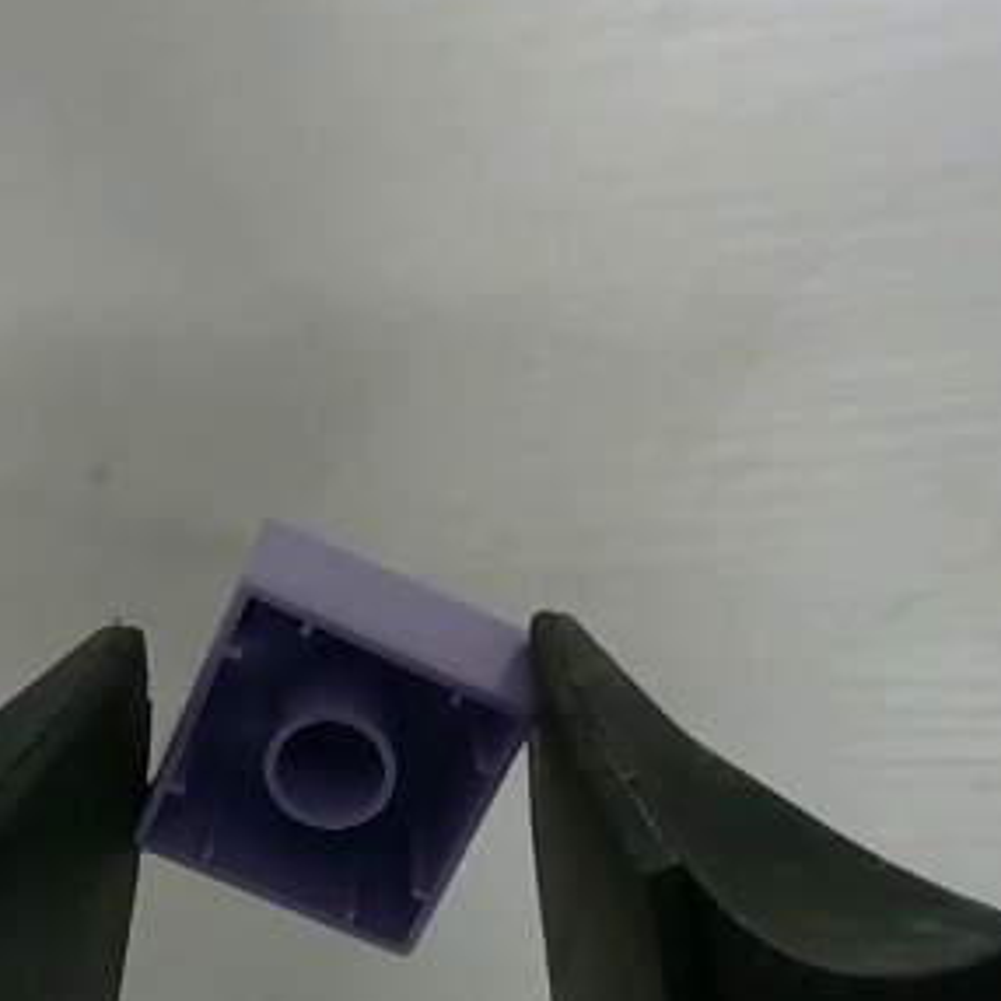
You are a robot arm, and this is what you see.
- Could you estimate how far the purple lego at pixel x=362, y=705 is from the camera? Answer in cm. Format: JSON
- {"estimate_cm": 13.8}
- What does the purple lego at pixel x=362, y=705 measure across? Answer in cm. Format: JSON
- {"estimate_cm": 3.2}
